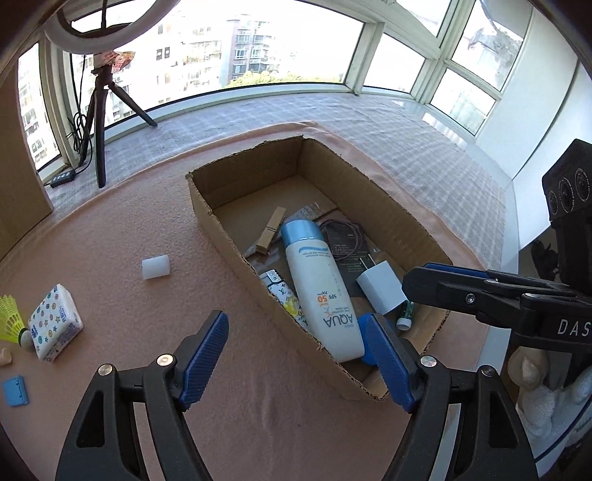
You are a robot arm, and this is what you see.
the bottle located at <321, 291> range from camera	7 inches
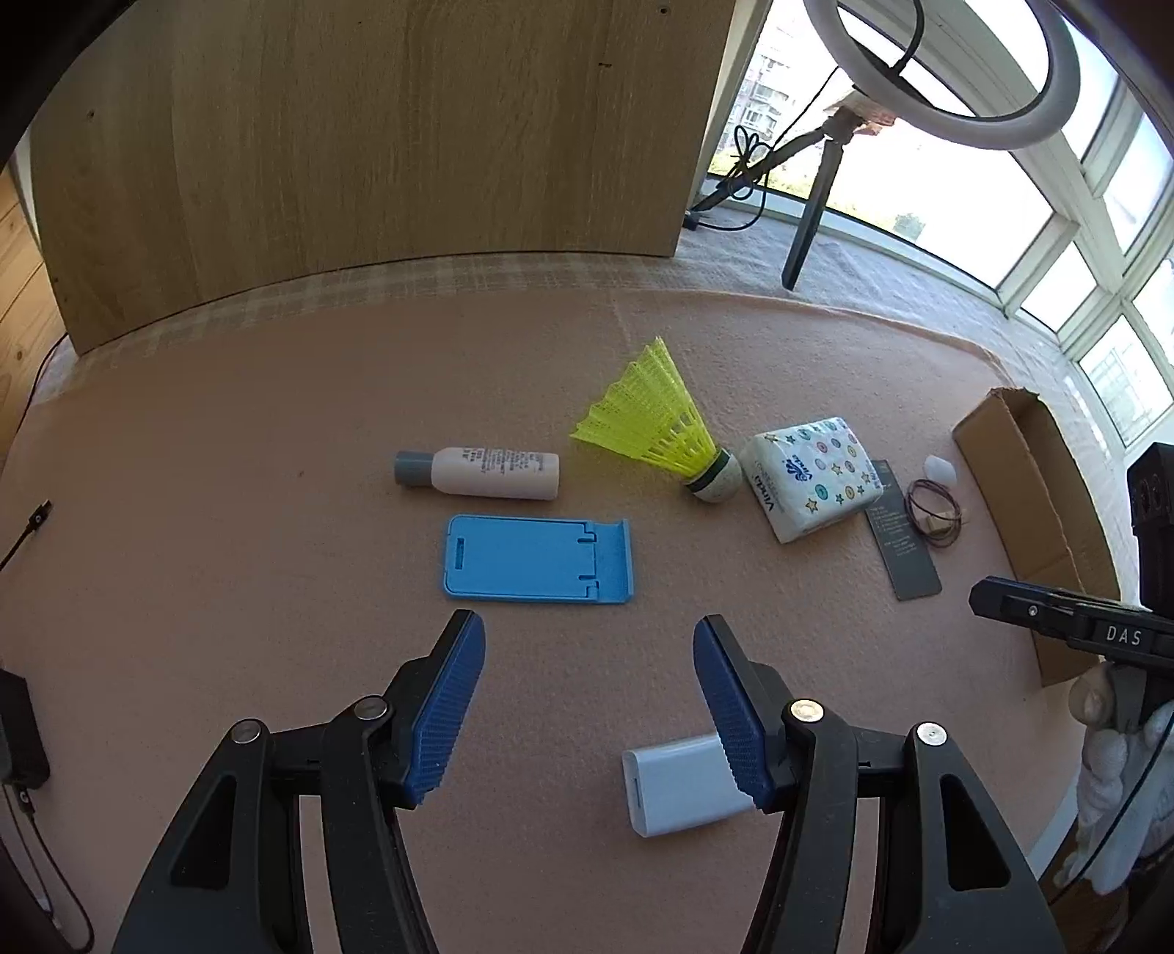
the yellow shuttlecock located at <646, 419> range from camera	7 inches
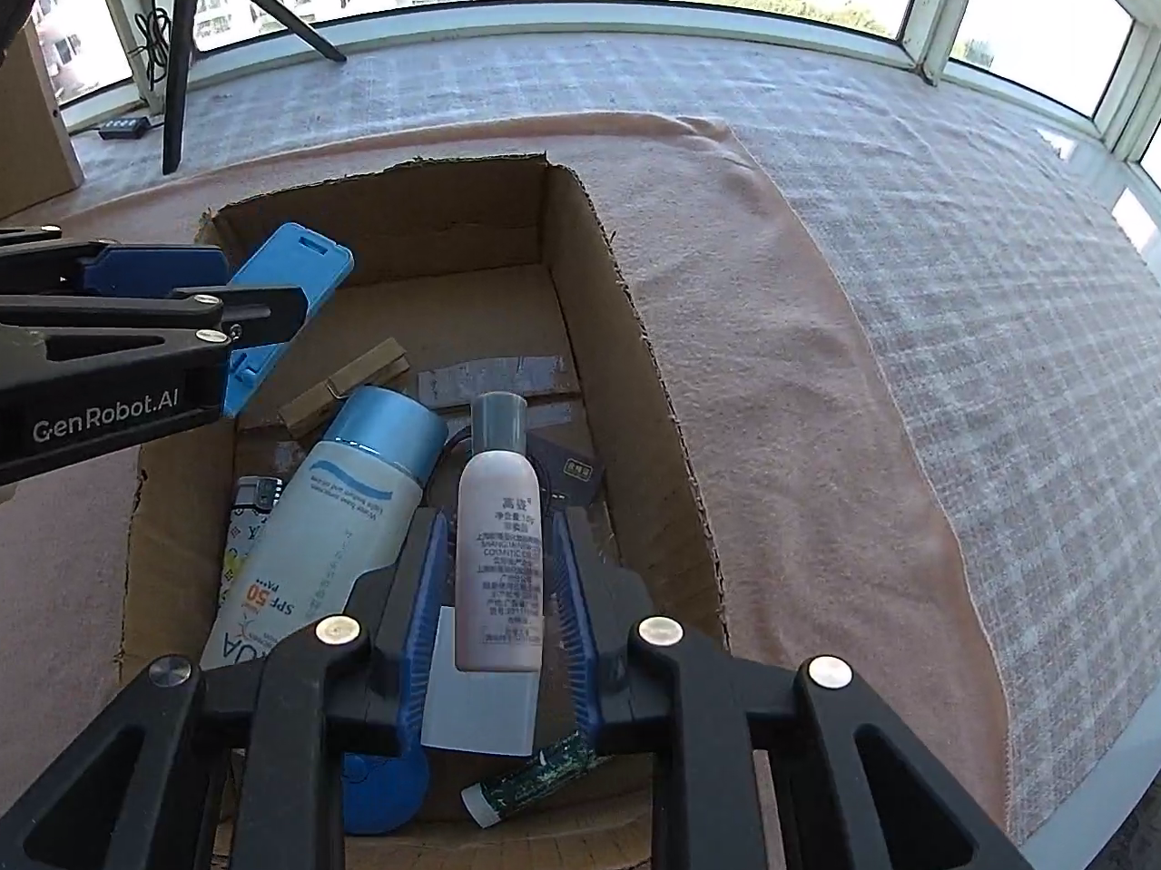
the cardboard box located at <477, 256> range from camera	11 inches
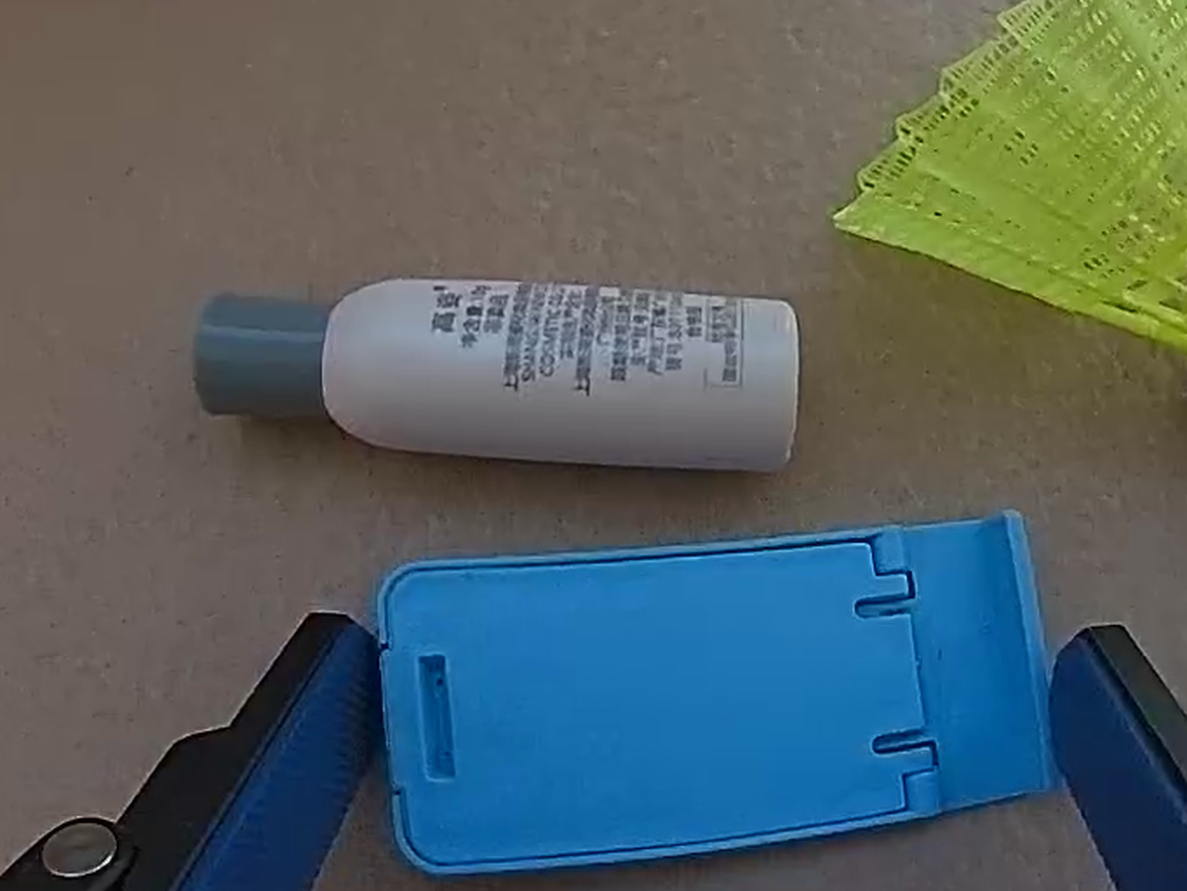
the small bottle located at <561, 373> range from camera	5 inches
